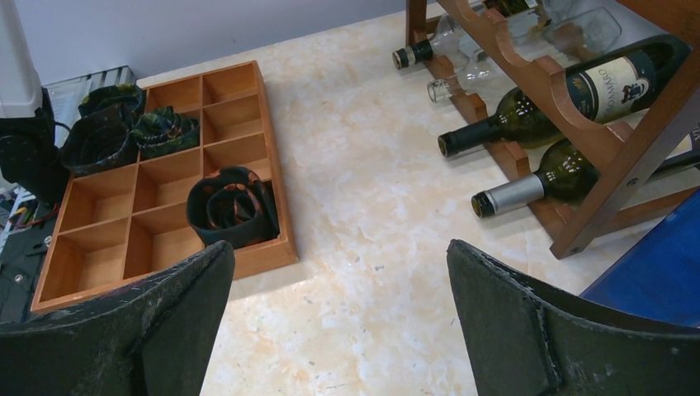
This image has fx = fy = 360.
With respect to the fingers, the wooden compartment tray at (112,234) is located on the left.
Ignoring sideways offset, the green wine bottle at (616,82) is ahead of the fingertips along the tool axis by 0.275m.
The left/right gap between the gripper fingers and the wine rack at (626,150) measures 0.200m right.
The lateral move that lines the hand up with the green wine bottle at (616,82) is 0.303m right.
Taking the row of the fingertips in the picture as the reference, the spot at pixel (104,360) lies below it.
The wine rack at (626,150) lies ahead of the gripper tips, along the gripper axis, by 0.107m.
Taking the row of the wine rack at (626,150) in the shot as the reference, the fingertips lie below it.
